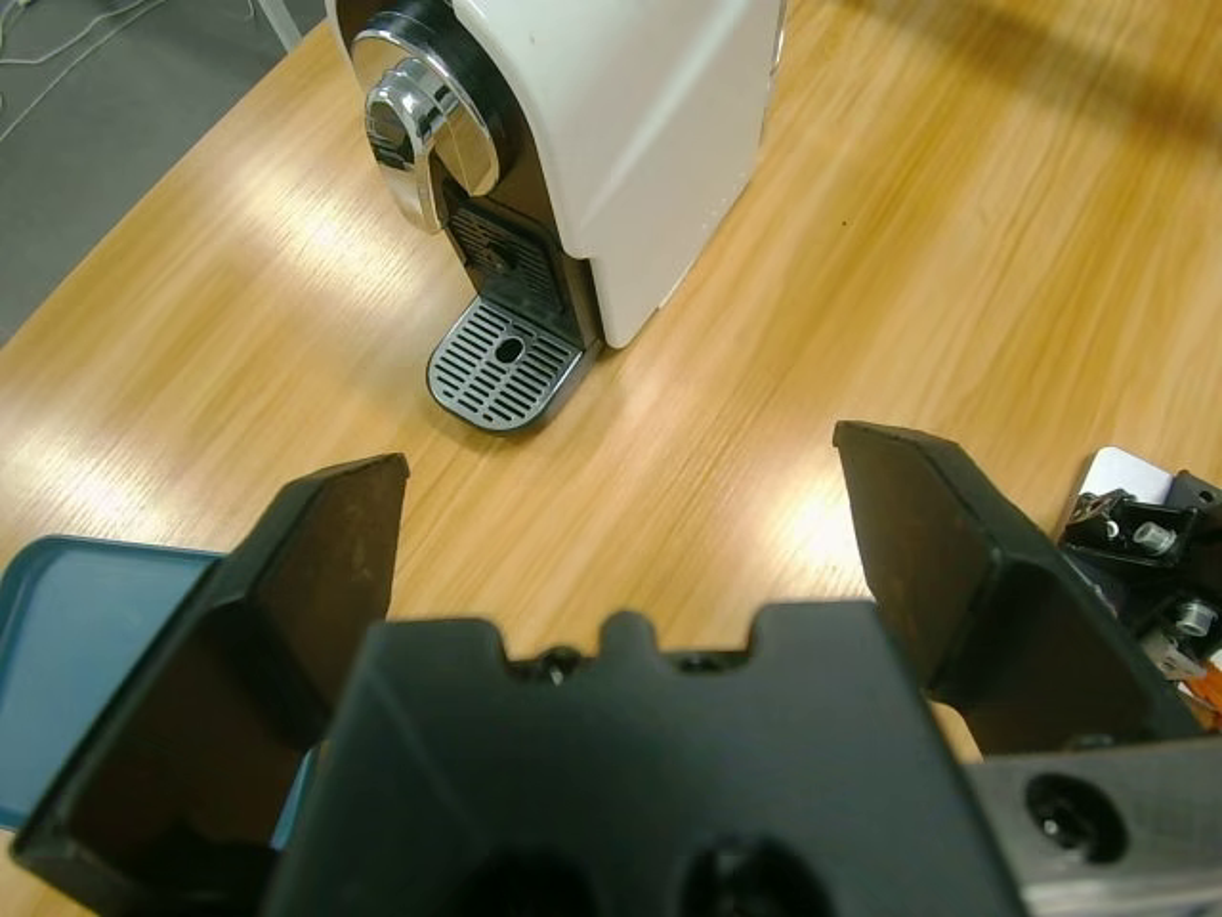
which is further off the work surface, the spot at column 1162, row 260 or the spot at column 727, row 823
The spot at column 727, row 823
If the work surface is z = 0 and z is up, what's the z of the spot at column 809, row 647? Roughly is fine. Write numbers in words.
Two hundred seventy-one millimetres
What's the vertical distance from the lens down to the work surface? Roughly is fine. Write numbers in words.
Three hundred twenty-nine millimetres
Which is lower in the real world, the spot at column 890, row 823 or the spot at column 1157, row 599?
The spot at column 1157, row 599
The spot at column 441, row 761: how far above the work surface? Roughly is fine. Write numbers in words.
Two hundred eighty millimetres
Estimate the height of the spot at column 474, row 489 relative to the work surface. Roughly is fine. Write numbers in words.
Zero millimetres
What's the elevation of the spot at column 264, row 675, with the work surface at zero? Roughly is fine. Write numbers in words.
Two hundred fifty-one millimetres
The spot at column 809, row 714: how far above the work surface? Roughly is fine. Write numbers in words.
Two hundred seventy-six millimetres
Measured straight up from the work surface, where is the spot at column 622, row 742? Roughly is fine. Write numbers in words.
Two hundred seventy-eight millimetres
